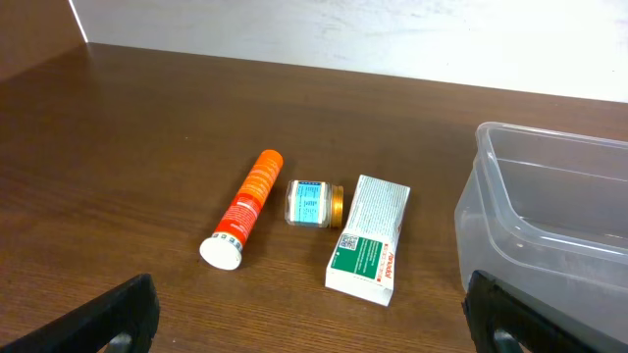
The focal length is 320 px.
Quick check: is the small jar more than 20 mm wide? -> yep
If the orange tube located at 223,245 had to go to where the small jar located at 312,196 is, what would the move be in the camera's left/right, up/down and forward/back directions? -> 71 mm right, then 37 mm up, then 31 mm forward
